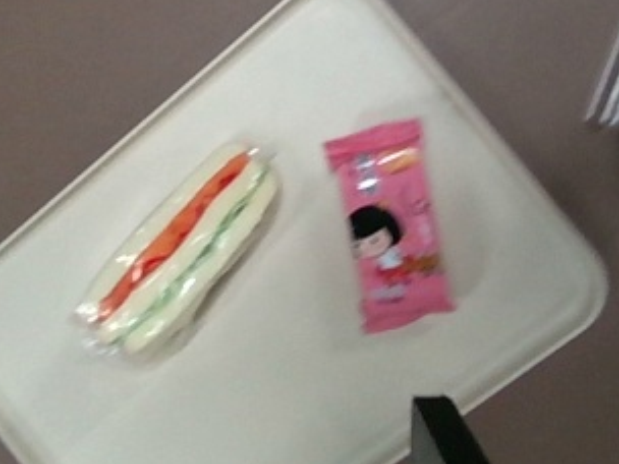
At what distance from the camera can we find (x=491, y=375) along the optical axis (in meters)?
0.508

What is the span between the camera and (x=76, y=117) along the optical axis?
502mm

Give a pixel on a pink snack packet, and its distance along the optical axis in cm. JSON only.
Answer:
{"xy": [389, 226], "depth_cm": 46.1}

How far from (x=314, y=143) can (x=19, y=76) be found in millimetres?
202

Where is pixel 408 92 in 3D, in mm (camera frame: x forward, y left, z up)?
(481, -60, 86)

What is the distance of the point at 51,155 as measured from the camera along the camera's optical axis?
0.508 m

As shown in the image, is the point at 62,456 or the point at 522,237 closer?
the point at 522,237

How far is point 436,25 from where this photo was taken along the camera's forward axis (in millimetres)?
474

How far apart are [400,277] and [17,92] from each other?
275 mm

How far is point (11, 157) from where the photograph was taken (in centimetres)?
51.1

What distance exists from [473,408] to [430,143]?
0.550 feet

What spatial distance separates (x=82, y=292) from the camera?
1.717ft

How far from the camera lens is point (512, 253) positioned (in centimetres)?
49.3

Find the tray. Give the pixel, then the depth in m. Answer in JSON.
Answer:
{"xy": [249, 462], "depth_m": 0.534}

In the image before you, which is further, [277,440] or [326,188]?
[277,440]

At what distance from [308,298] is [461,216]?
10.8cm

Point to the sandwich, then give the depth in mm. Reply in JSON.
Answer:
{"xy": [182, 249], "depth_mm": 496}

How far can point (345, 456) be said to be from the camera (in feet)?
1.729

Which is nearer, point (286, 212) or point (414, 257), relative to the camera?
point (414, 257)

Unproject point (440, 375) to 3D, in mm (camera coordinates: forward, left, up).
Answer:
(512, -80, -88)
